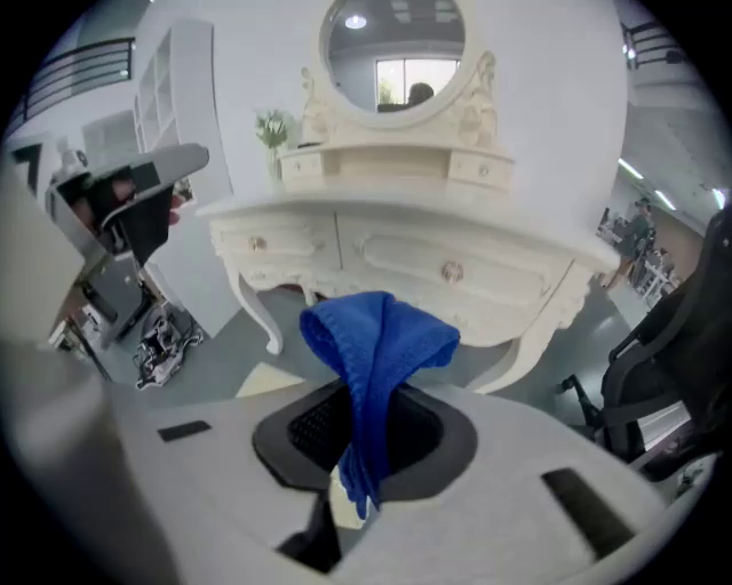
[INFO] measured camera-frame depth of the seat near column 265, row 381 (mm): 343
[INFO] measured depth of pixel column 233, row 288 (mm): 555
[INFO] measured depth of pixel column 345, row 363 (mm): 87
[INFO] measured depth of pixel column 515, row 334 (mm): 270
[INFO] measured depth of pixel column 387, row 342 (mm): 95
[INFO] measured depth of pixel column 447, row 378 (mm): 745
